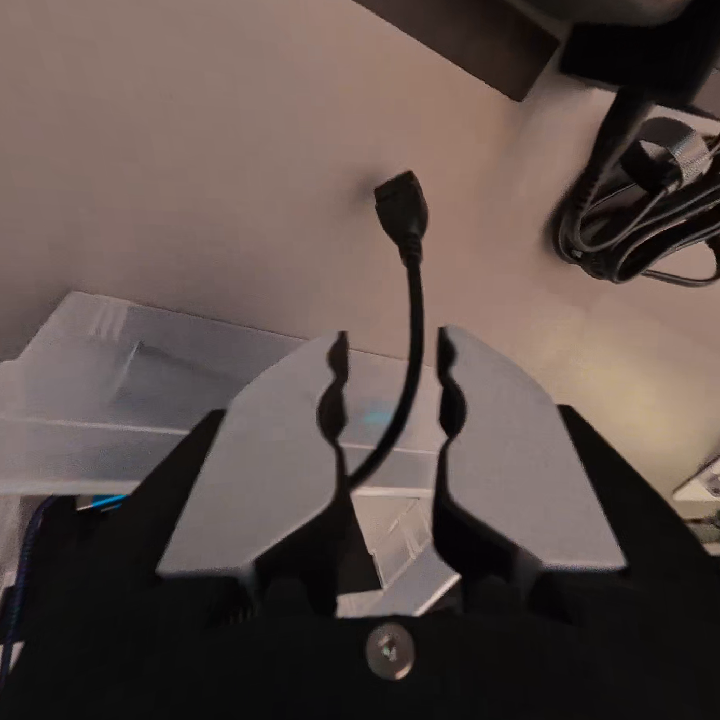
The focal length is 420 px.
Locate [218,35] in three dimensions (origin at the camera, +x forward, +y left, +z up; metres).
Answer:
(0.140, 0.044, 0.105)

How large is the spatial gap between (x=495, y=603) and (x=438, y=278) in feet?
0.603

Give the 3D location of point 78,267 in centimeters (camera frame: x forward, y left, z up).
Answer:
(17.9, 11.1, 3.7)

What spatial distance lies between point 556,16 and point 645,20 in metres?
0.047

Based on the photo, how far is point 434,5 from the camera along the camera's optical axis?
0.145 m

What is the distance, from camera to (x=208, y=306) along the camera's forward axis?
204 millimetres

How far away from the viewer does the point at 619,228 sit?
18.2 centimetres

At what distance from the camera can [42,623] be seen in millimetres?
61

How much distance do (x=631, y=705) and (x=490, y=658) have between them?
0.015m

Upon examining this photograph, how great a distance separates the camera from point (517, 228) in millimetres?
211

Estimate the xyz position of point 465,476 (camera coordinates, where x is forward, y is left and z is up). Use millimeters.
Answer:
(76, -20, -22)

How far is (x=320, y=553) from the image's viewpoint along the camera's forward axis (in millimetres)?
72

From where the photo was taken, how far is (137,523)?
7.4 centimetres

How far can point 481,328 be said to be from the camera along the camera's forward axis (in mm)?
252

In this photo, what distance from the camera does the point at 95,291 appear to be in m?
0.187
